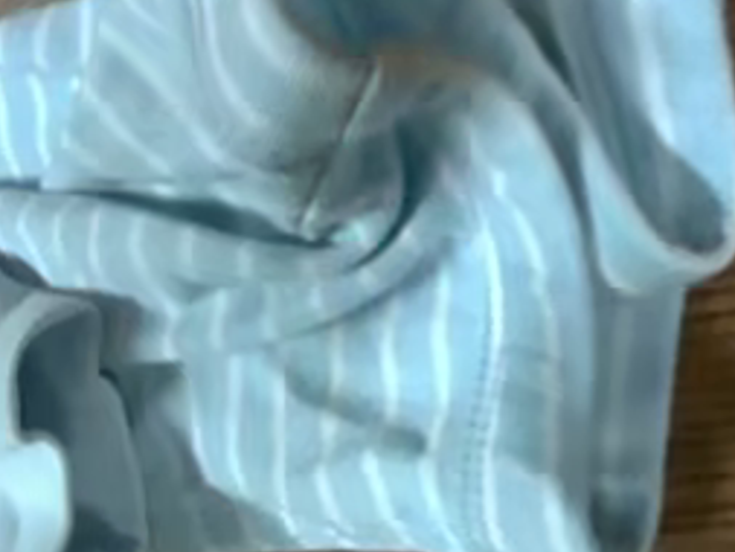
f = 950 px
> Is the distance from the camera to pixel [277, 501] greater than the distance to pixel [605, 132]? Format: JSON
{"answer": true}
